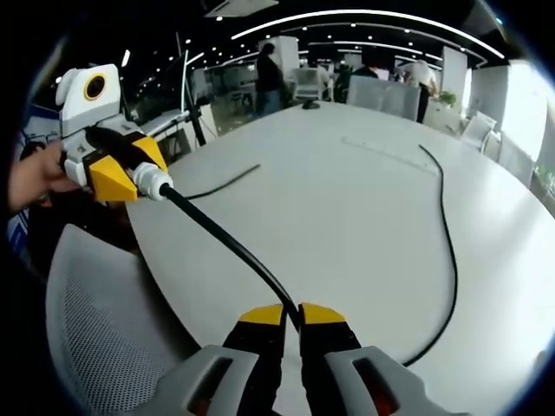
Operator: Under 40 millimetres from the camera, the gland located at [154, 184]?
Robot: Nope.
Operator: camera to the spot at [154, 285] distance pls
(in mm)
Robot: Approx. 240 millimetres.
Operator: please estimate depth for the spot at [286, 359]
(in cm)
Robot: Approx. 15.1 centimetres.
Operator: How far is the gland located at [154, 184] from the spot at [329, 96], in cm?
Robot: Approx. 341.7 centimetres.
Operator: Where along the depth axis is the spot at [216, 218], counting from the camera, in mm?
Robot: Approx. 317 millimetres.
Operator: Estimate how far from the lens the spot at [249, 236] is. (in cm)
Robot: Approx. 28.1 centimetres.
